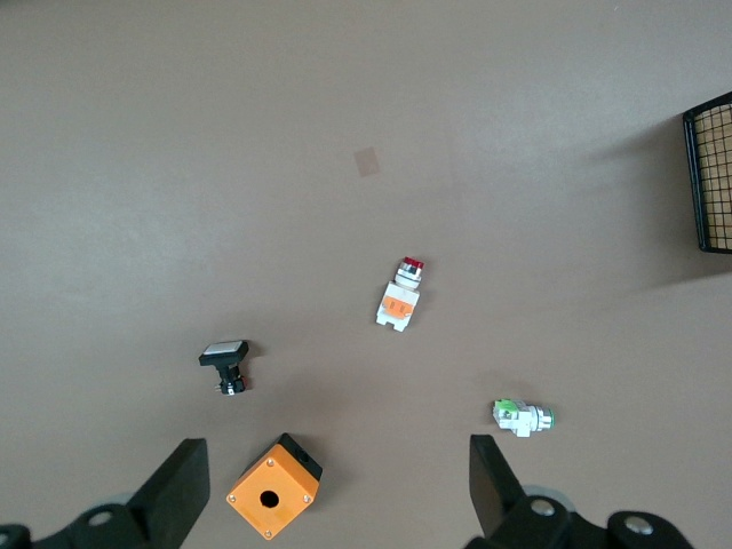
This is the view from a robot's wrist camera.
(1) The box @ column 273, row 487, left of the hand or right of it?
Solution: left
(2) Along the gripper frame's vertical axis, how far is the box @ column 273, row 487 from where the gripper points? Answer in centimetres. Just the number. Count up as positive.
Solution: -19.9
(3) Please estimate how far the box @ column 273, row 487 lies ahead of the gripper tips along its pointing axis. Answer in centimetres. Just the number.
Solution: 31.3
